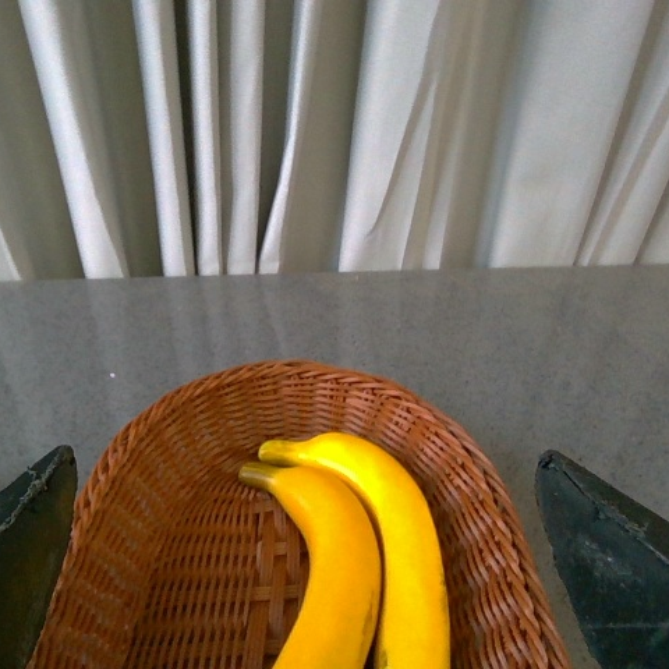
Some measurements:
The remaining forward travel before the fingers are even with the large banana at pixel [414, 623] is 0.081 metres.
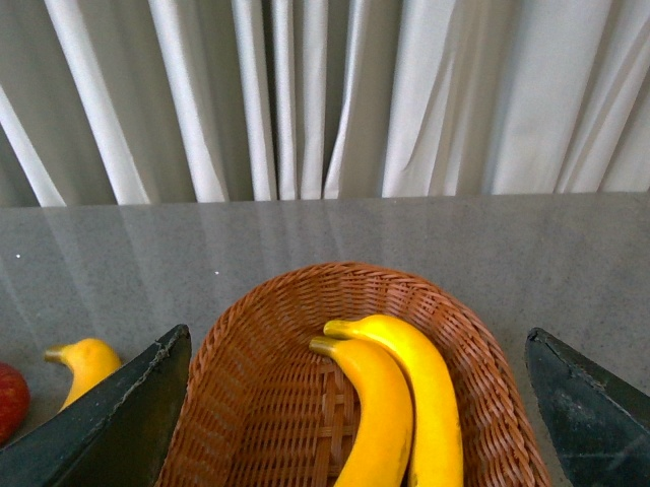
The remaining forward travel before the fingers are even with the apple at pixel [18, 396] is 0.155 metres.
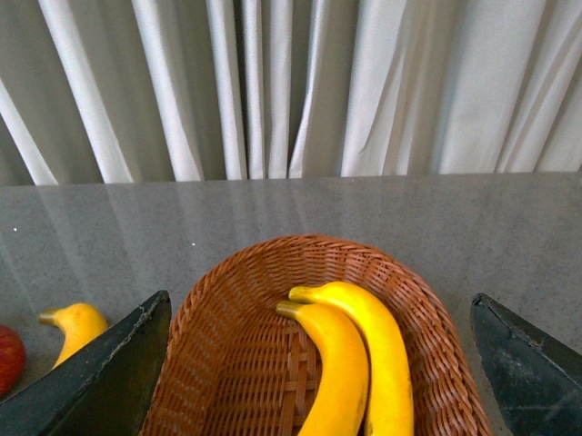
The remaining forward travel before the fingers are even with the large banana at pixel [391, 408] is 0.079 metres.
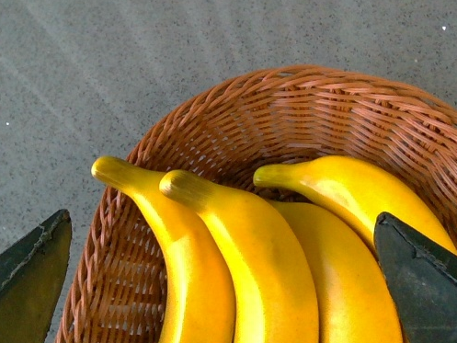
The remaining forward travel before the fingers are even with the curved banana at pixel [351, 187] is 0.087 metres.
